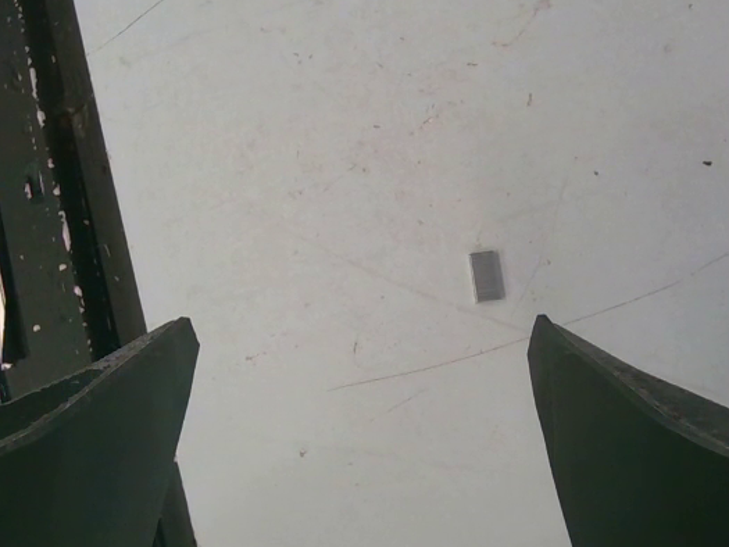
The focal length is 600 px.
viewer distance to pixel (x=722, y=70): 31.0 centimetres
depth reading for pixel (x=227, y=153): 34.7 centimetres
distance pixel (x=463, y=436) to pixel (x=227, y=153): 20.6 centimetres
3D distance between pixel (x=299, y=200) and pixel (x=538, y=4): 17.1 centimetres
